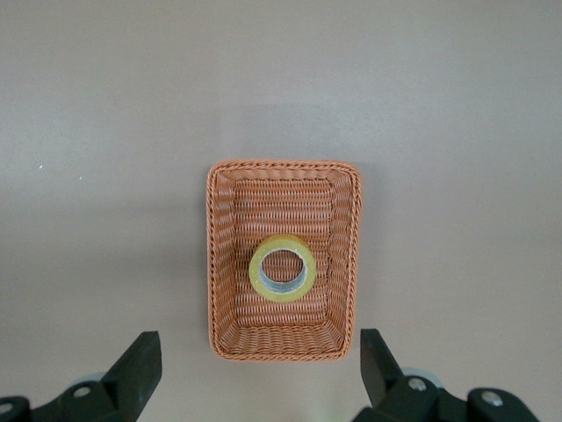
Where does the basket seen at (258, 198) lie vertically with respect to the gripper's line of approach, according to the wrist camera?
1) down by 0.034 m 2) up by 0.034 m
Answer: 2
How far does the hand have to reach forward to get level with the tape seen at (274, 290)?
1) 0.194 m 2) 1.782 m 3) 0.406 m 4) 0.850 m
Answer: 3
How far to the side of the end effector does the basket seen at (258, 198) lie?
1) left by 0.028 m 2) right by 0.028 m
Answer: 1
how far do I still have to push forward to be even with the basket seen at (258, 198)
1) 0.809 m 2) 0.439 m
Answer: 2
